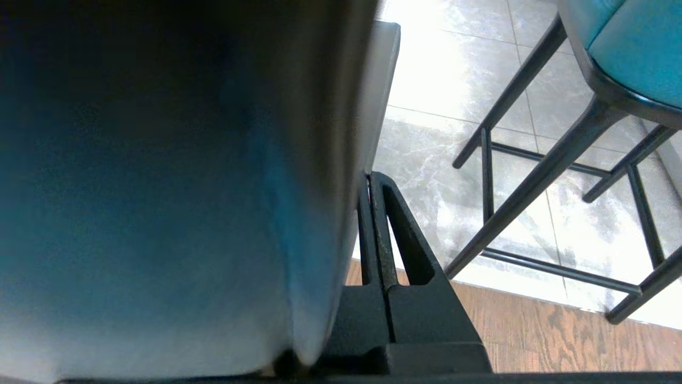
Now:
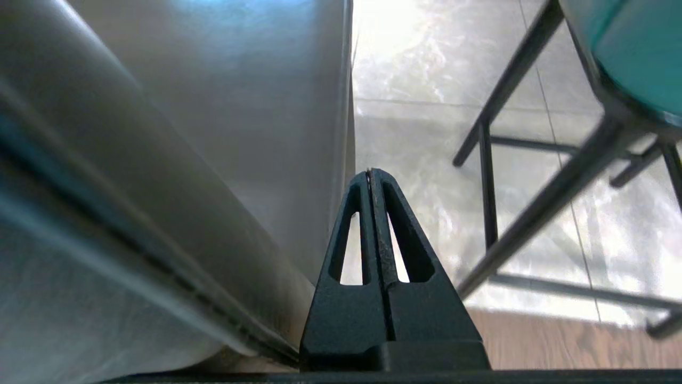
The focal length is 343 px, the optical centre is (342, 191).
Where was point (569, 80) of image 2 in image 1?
[553, 113]
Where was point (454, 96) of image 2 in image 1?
[457, 112]
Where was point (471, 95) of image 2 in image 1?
[471, 112]
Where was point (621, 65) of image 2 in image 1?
[617, 55]
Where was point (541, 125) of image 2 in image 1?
[528, 145]
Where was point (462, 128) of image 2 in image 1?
[462, 138]
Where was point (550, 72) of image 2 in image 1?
[538, 105]
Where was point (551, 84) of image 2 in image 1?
[538, 114]
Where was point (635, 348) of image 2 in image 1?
[595, 327]
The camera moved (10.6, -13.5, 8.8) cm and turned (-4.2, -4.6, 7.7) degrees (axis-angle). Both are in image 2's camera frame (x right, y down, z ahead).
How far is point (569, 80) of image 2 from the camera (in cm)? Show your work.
Same point in image 1: (553, 113)
Lens distortion: small
Corrected for the turn = (553, 113) rotated by (4.2, 4.6, -7.7) degrees = (583, 49)
Parallax in y = 49 - 80 = -31 px
Pixels from centre = 49 - 191 = -142 px
Depth = (focal length × move down - pixels from centre × move ahead) / parallax = (343 × (-13.5) - (-142) × 8.8) / (-31) = (-4630.5 - (-1249.6)) / (-31) = -3380.9 / (-31) = 109.1 cm
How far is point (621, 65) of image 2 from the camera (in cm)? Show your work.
Same point in image 1: (617, 55)
Lens distortion: small
Corrected for the turn = (617, 55) rotated by (4.2, 4.6, -7.7) degrees = (652, -28)
Parallax in y = -28 - 65 = -93 px
Pixels from centre = -28 - 191 = -219 px
Depth = (focal length × move down - pixels from centre × move ahead) / parallax = (343 × (-13.5) - (-219) × 8.8) / (-93) = (-4630.5 - (-1927.2)) / (-93) = -2703.3 / (-93) = 29.1 cm
